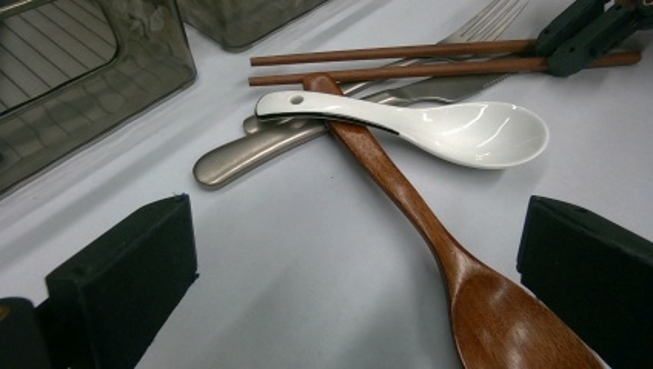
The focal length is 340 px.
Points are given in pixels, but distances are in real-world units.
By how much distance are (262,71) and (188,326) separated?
0.139 metres

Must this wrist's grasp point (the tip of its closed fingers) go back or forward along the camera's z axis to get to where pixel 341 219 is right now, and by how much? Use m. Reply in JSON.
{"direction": "forward", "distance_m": 0.030}

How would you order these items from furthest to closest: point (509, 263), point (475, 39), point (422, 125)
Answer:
point (475, 39), point (422, 125), point (509, 263)

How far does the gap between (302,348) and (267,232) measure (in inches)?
1.81

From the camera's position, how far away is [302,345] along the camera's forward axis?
0.115 meters

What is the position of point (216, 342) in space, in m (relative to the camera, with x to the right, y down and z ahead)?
(-0.038, 0.054, 0.114)

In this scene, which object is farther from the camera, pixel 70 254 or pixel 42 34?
pixel 42 34

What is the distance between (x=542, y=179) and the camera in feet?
0.532

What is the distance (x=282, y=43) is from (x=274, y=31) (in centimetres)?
1.2

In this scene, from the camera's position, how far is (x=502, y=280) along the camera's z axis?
0.386 feet

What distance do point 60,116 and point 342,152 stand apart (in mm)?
122

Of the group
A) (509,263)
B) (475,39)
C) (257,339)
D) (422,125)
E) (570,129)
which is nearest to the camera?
(257,339)

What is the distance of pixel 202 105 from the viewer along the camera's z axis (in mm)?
175

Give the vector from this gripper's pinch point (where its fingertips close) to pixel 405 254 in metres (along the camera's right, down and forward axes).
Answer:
(0.023, 0.021, 0.023)

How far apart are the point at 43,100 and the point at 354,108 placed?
0.126 metres

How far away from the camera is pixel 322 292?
0.411 feet

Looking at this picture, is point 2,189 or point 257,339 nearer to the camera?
point 257,339

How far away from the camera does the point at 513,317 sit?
0.110 metres

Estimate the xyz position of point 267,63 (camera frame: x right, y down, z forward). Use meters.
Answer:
(-0.034, -0.069, 0.190)

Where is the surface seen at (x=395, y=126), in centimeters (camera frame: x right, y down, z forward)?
(3.1, -2.7, 15.3)

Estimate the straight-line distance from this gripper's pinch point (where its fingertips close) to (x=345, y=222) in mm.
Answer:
30

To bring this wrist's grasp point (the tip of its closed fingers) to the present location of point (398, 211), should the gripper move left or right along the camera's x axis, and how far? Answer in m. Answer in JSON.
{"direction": "right", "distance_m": 0.022}

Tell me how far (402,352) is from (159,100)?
6.39 inches

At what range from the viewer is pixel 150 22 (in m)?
0.145

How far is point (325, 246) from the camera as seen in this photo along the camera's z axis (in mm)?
136

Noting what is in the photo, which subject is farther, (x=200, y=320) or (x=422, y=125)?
(x=422, y=125)

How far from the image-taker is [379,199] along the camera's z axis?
0.150 m
